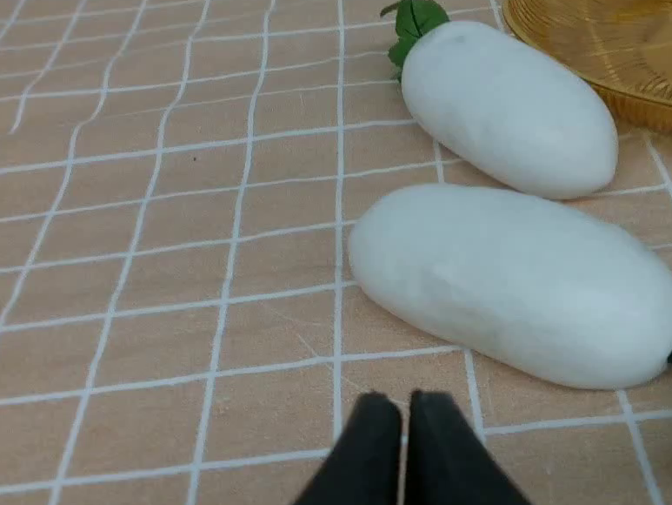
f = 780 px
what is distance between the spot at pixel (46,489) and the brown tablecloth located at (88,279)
Approx. 0.106 m.
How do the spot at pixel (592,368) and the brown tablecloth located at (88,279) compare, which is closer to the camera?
The spot at pixel (592,368).
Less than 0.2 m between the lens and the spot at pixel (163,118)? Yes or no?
No.
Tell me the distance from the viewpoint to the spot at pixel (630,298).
Approx. 0.253 m.
